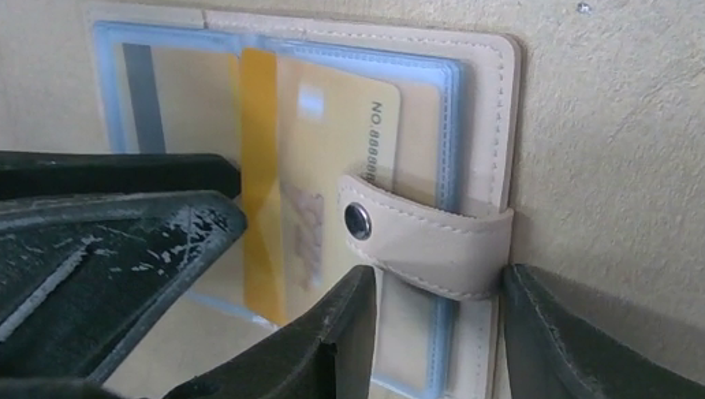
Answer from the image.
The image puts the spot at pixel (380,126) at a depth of 15 cm.
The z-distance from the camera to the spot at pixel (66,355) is 15 cm.
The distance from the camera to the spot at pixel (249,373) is 8 cm.
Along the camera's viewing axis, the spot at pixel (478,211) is 14 cm out.
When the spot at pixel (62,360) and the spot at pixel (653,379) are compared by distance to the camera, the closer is the spot at pixel (653,379).
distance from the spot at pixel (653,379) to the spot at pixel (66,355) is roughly 14 cm
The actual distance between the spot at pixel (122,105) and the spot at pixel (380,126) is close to 12 cm.
